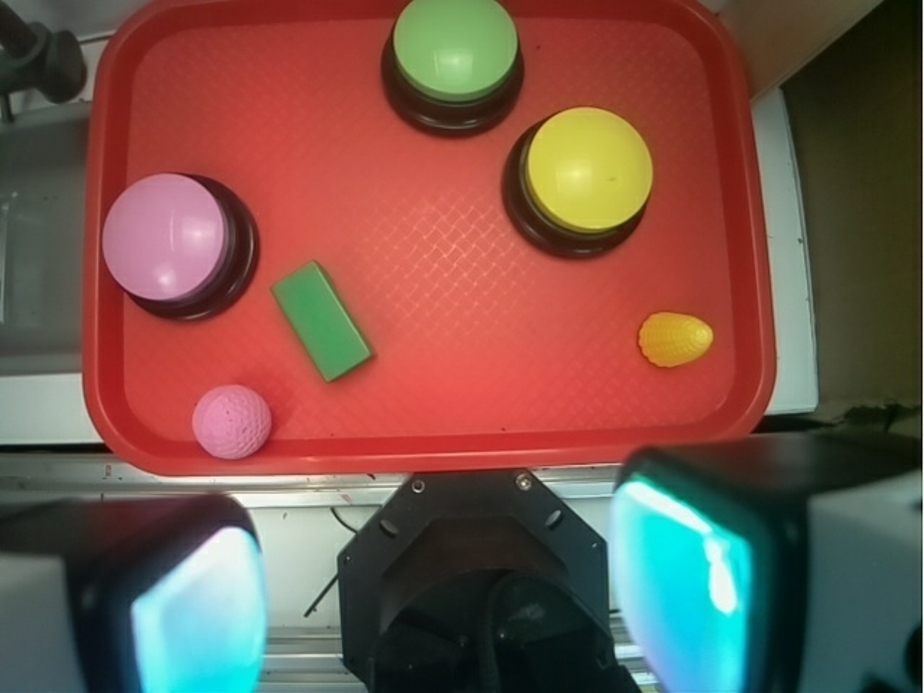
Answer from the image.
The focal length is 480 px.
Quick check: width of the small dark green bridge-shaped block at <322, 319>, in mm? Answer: 29mm.
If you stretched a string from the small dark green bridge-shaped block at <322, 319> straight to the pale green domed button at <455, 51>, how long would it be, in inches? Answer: 6.3in.
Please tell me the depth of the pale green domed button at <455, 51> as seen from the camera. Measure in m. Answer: 0.249m.
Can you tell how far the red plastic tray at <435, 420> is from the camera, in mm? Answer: 276mm.
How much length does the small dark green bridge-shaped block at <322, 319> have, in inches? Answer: 2.3in.
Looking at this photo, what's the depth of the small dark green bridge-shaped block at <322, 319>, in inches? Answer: 9.7in.
